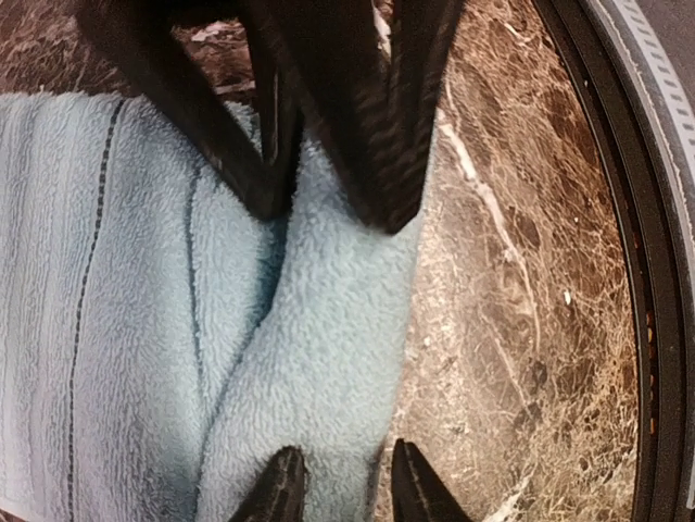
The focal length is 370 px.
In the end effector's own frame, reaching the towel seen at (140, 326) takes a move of 6.0 centimetres left, 3.0 centimetres up and 1.9 centimetres forward.
